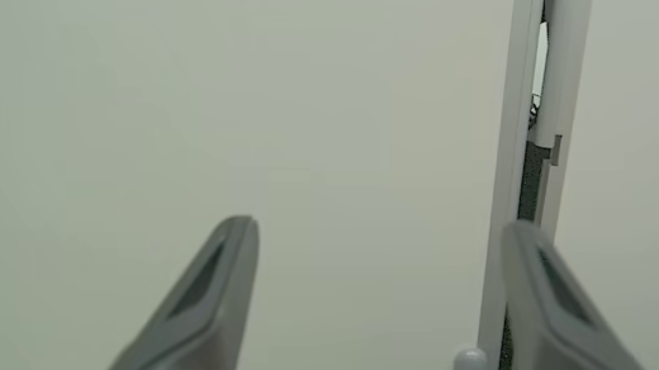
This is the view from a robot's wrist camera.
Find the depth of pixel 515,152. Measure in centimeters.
From the viewpoint of this photo, pixel 515,152 is 66.0 centimetres away.
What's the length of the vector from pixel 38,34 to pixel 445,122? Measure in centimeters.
Pixel 38,34 and pixel 445,122 sit about 41.2 centimetres from each other.
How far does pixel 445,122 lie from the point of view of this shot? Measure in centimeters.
In camera coordinates, pixel 445,122 has a depth of 65.0 centimetres.
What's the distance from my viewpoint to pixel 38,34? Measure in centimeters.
Along the camera's viewing axis, pixel 38,34 is 63.3 centimetres out.
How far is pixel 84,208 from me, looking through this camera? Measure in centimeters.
Pixel 84,208 has a depth from the camera of 68.1 centimetres.
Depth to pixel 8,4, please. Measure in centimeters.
Looking through the camera, pixel 8,4 is about 62.7 centimetres away.
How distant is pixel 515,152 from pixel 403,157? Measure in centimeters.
From pixel 403,157 to pixel 515,152 it is 12.1 centimetres.
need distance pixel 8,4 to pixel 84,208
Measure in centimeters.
distance from pixel 8,4 to pixel 84,208 is roughly 21.2 centimetres
